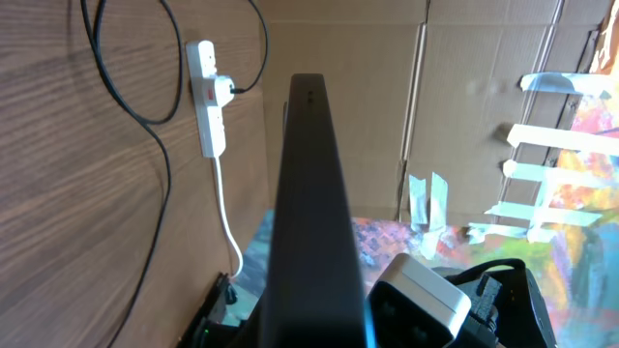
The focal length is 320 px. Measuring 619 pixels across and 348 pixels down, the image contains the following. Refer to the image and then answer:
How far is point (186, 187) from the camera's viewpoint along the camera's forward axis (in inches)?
21.67

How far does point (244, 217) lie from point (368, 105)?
1.550ft

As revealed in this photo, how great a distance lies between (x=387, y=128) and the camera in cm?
92.3

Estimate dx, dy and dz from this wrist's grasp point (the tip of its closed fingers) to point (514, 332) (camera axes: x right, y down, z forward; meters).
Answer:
(0.138, 0.072, 0.114)

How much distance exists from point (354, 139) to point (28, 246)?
794mm

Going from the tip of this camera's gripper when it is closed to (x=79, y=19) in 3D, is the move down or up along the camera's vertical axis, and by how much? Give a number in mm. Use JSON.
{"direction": "up", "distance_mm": 194}

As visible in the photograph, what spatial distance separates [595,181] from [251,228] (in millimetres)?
1013

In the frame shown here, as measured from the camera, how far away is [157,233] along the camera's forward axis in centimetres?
47.4

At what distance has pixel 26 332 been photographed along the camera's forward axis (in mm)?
289

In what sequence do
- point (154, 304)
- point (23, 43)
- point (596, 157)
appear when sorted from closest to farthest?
point (23, 43) → point (154, 304) → point (596, 157)

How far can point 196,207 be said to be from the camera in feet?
1.938

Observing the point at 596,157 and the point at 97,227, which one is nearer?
the point at 97,227

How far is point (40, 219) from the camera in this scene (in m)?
0.293

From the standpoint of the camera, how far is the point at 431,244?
3.508 feet

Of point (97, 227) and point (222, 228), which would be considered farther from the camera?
point (222, 228)

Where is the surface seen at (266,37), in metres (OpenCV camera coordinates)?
(-0.122, -0.380, 0.867)

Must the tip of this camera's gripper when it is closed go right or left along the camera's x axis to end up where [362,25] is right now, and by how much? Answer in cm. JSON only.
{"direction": "right", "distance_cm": 13.7}

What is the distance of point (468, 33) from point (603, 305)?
104.6 centimetres

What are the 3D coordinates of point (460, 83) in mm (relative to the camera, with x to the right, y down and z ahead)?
(405, -245, 842)

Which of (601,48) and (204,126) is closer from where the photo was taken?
(204,126)

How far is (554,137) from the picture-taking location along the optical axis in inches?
34.17

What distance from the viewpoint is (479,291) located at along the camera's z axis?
0.735 ft

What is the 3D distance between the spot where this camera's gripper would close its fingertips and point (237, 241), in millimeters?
747

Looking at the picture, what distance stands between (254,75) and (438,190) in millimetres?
653

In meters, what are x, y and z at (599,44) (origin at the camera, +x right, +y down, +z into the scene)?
(0.708, -0.319, 0.765)

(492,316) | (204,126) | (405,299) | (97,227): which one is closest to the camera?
(405,299)

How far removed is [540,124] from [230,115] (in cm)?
82.6
